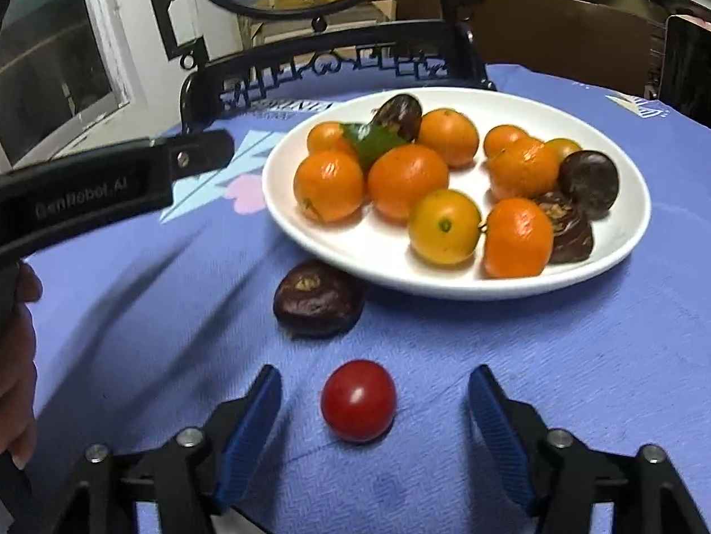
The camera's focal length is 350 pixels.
Width of the red tomato please.
Answer: 2.7 centimetres.
depth from camera for the dark brown fruit @ (x=587, y=175)
Answer: 16.3 centimetres.
Quick one: depth of the white plate?
Answer: 18.5 centimetres.
Measure the straight-line distance from the blue cloth @ (x=643, y=345) to the red tomato @ (x=360, y=393).
Answer: 14.0 centimetres.
